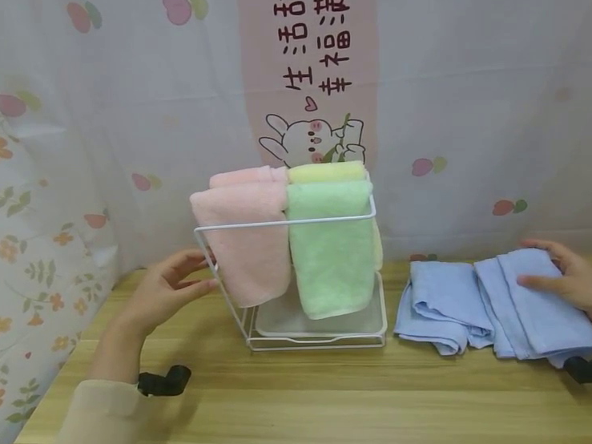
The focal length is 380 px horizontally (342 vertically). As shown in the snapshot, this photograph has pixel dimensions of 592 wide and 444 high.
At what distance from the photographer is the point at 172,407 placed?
0.49m

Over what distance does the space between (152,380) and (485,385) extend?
0.41 m

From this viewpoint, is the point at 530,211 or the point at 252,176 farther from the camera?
the point at 530,211

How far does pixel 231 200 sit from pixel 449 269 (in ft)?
1.22

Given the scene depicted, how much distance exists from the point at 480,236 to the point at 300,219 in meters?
0.38

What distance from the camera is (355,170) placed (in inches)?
17.61

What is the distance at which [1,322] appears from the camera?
492 mm

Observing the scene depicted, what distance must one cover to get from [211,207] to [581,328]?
1.544 ft

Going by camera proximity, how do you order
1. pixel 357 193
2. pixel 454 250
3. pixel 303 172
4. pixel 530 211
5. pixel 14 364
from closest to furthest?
pixel 357 193 < pixel 303 172 < pixel 14 364 < pixel 530 211 < pixel 454 250

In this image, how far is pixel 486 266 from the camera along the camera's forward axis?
545 millimetres

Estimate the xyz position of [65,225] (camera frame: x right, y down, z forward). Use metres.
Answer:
(-0.358, 0.008, 0.595)

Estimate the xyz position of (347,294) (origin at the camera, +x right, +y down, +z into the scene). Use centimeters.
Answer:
(6.5, 10.3, 47.0)

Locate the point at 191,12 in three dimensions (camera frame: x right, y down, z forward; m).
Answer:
(-0.115, -0.256, 0.440)

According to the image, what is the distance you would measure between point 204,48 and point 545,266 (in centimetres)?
53.3

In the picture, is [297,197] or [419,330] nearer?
[297,197]

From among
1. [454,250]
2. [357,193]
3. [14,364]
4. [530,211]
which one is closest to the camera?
[357,193]

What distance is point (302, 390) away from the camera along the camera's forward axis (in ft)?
1.60

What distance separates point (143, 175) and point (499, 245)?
0.61 m

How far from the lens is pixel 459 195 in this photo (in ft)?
1.90

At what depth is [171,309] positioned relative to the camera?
425 mm

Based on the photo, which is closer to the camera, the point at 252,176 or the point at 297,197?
the point at 297,197

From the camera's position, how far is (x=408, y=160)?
544 millimetres

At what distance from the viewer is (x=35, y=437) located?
0.47 meters
